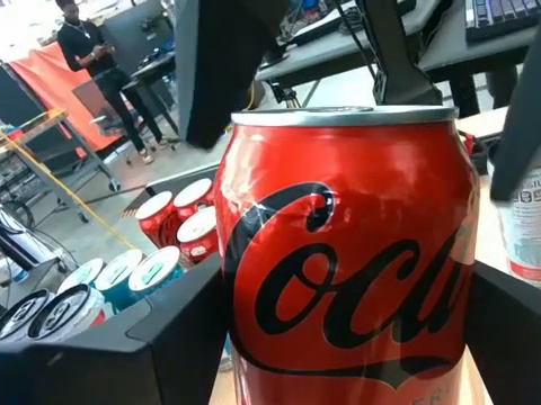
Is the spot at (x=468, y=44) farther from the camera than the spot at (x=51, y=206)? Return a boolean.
false
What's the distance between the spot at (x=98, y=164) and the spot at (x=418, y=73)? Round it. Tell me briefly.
Best guess: 460cm.
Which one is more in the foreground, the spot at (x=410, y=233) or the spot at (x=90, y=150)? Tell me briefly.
That's the spot at (x=410, y=233).
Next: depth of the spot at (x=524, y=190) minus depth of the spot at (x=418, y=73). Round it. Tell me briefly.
Around -18cm, I think.
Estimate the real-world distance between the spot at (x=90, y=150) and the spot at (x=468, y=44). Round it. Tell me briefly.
The distance is about 445cm.
